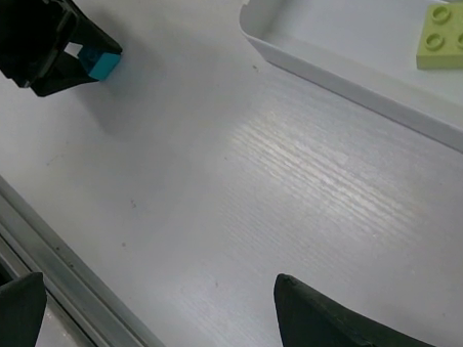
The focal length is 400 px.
Is the gripper more to the left than the green brick seen at (455,27) is? -> Yes.
How far forward is the green brick seen at (455,27), measured from the fingertips along where the gripper points, in meters? -> 0.162 metres.
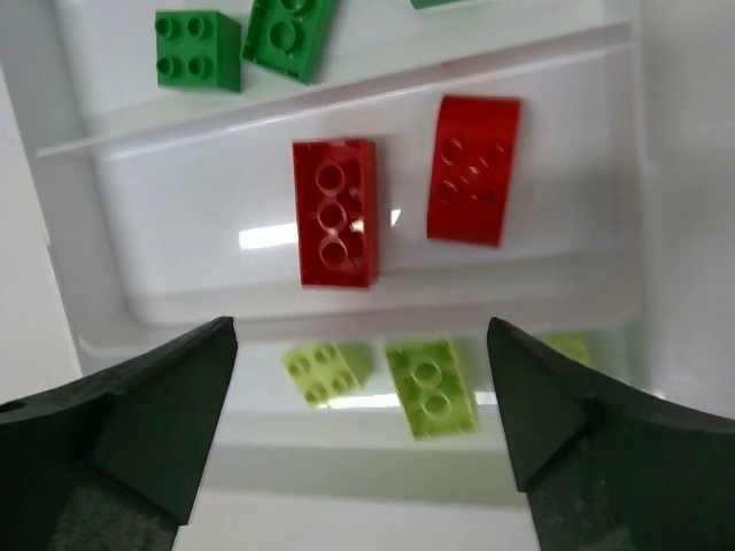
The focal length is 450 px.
Is the gripper more to the left than the green brick seen at (198,43) is? -> No.
How far forward is the green brick seen at (198,43), measured from the fingertips along where the gripper points, in meters? -> 0.121 metres.
